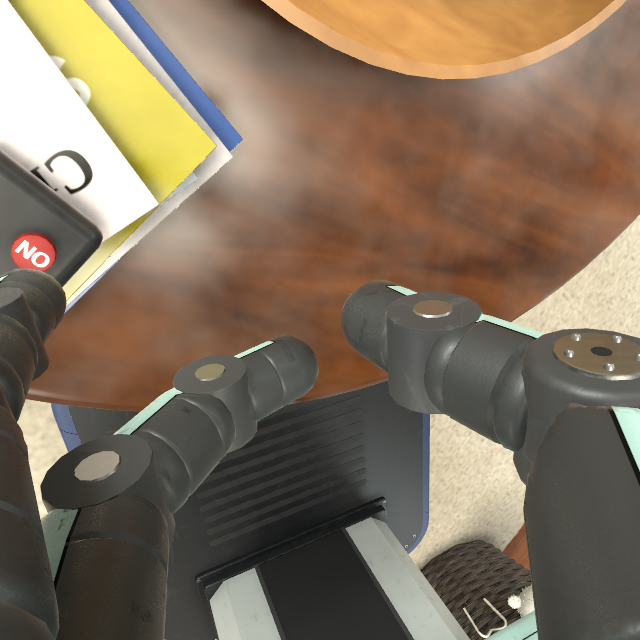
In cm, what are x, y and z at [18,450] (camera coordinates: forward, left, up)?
(7.7, 4.8, -2.1)

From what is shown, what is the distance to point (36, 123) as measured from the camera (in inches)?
7.77

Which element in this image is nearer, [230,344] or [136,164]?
[136,164]

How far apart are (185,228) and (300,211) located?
0.223 ft

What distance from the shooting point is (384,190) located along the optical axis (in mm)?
308

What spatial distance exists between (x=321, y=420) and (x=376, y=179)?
431mm

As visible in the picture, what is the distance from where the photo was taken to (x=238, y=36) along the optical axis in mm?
243

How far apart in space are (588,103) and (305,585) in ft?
2.09

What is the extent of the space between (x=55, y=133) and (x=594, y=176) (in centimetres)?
37.0

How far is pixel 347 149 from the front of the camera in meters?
0.29

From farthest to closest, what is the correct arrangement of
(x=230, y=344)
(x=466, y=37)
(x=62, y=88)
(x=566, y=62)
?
(x=566, y=62) → (x=230, y=344) → (x=466, y=37) → (x=62, y=88)

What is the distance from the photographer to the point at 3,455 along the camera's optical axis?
71 millimetres

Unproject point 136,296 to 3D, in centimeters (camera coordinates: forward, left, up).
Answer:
(26.9, 10.2, 1.3)

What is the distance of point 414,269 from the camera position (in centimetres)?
34.0

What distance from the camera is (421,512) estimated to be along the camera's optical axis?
0.83m

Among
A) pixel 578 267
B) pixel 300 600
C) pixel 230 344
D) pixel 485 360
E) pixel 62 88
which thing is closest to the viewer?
pixel 485 360

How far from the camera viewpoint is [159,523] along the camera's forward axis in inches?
3.89

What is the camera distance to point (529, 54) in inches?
9.99

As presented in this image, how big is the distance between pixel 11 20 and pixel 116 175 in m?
0.06

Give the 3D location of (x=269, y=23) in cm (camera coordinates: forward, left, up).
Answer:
(24.7, 2.6, 15.1)

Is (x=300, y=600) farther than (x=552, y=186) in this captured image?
Yes

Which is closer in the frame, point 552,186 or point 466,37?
point 466,37

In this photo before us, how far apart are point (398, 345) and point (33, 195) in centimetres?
15.9
